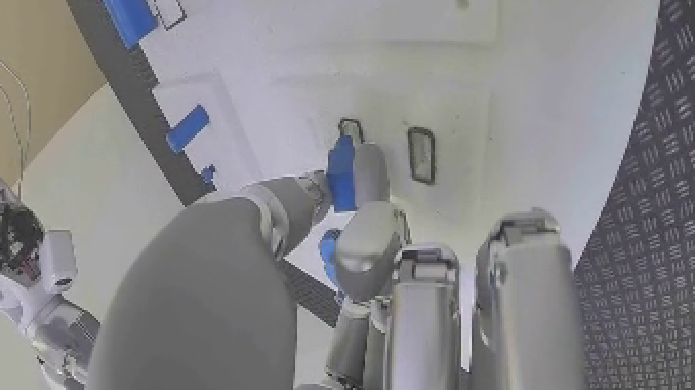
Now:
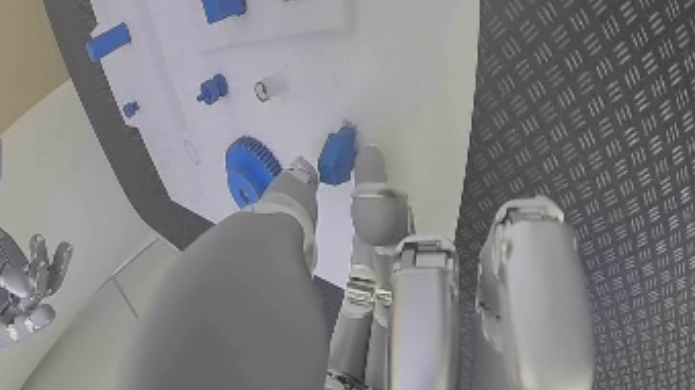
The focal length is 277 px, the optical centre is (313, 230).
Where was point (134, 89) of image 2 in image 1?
[211, 156]
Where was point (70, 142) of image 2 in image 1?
[115, 143]
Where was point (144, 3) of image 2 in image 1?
[225, 91]
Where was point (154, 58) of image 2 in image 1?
[239, 143]
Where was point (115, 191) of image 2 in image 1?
[163, 184]
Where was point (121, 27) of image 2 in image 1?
[198, 110]
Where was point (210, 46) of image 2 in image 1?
[313, 162]
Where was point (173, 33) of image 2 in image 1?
[264, 131]
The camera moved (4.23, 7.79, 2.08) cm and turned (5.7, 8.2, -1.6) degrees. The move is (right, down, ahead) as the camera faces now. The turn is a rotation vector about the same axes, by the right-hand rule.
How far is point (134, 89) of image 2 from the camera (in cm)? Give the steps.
In image 1: (211, 156)
Lens distortion: too large to triangulate
Depth by eye ≈ 23.8 cm
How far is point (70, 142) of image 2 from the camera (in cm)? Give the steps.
In image 1: (115, 143)
Lens distortion: too large to triangulate
Depth by eye ≈ 110.2 cm
